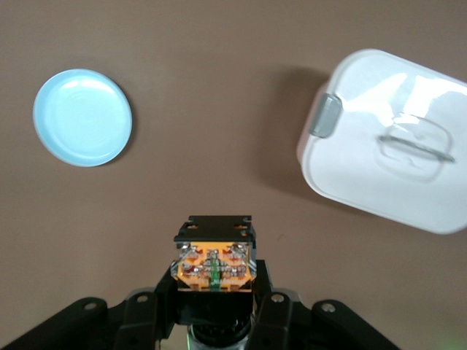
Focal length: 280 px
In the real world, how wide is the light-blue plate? 18.8cm
